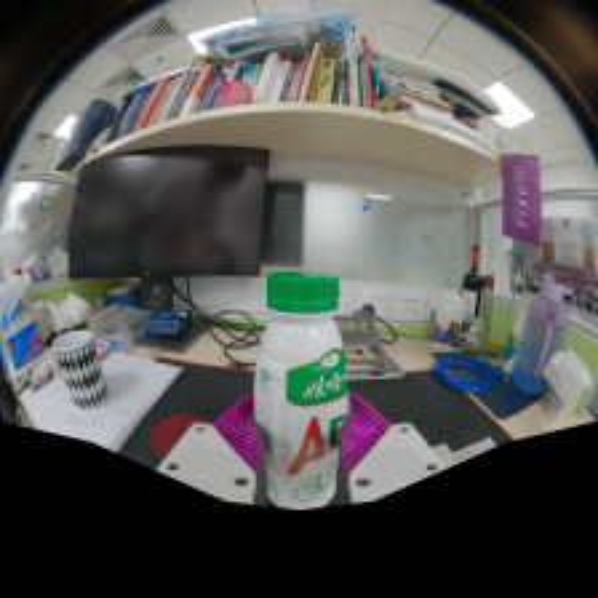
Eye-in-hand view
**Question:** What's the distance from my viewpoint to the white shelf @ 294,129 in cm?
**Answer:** 39.1 centimetres

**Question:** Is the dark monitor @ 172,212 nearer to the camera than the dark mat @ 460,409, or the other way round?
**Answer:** The dark mat

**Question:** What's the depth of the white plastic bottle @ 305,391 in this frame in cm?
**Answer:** 9.7 centimetres

